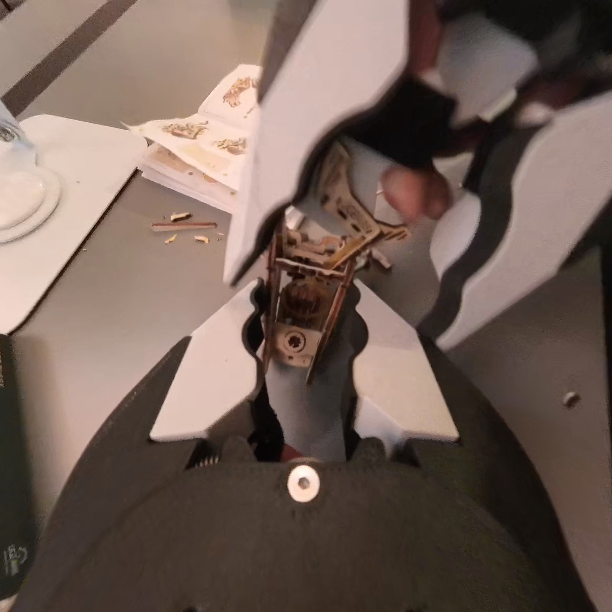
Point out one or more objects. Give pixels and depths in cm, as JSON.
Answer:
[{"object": "grey counter", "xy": [99, 298], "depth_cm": 19.9}, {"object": "open instruction booklet", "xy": [205, 142], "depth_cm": 22.3}, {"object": "wooden model", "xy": [299, 331], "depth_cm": 14.5}]

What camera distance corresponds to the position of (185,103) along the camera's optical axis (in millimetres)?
277

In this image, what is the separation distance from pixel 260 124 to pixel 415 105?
1.86 inches

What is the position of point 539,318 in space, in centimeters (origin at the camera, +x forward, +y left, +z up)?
(17.1, -15.5, -0.9)

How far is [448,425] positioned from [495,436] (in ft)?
0.034

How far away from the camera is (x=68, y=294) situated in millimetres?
201

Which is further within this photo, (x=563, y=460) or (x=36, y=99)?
(x=36, y=99)

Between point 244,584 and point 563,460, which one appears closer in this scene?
point 244,584

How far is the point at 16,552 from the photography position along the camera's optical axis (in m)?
0.132

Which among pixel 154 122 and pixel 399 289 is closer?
pixel 399 289

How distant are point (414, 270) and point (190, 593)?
0.632ft

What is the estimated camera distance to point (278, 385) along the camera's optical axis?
0.167 meters

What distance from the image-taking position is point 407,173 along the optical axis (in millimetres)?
97

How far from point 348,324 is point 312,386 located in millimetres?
49

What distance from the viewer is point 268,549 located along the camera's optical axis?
4.1 cm

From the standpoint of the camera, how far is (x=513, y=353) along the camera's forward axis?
16.4cm

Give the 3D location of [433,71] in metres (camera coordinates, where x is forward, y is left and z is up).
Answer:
(0.074, -0.037, 0.068)

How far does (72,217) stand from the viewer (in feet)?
0.737
